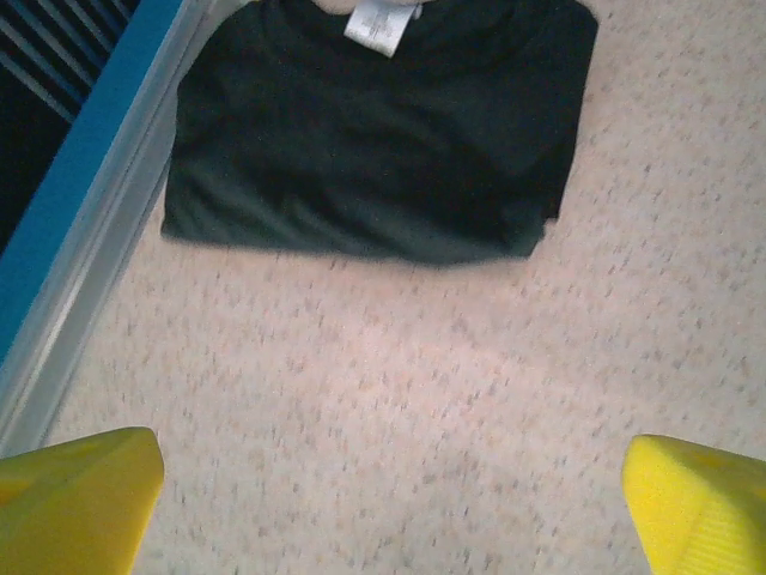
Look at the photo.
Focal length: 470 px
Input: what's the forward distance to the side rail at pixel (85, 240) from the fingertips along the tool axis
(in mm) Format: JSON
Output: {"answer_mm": 222}
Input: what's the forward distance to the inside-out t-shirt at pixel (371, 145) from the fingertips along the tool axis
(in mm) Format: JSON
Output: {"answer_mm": 197}
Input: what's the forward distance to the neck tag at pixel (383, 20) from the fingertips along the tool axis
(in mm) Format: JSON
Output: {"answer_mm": 230}
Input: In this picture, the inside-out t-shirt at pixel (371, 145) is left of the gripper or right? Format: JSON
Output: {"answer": "left"}
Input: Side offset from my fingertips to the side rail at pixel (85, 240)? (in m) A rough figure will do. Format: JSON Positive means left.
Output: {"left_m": 0.21}
